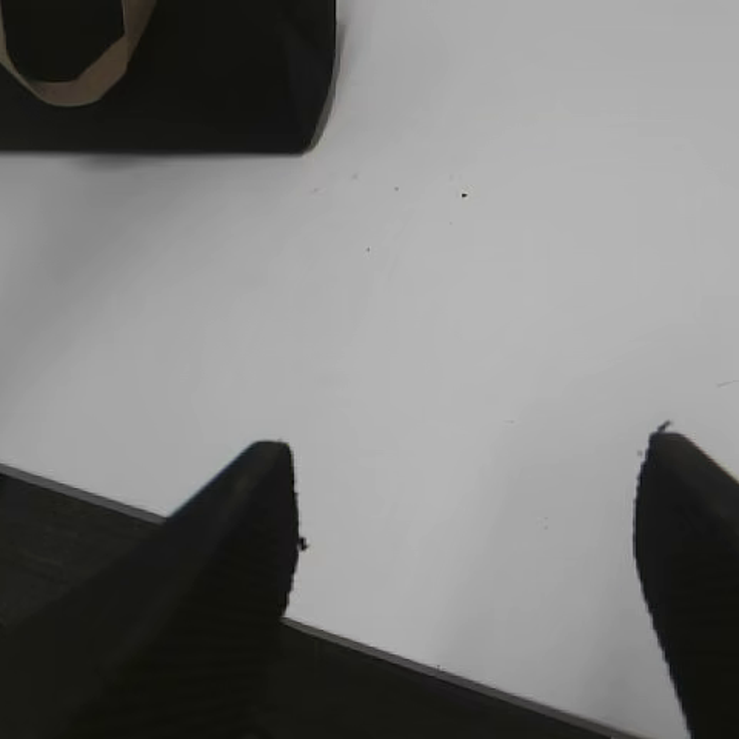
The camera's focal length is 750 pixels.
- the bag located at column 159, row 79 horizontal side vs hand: left
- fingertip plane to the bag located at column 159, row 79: 0.38m
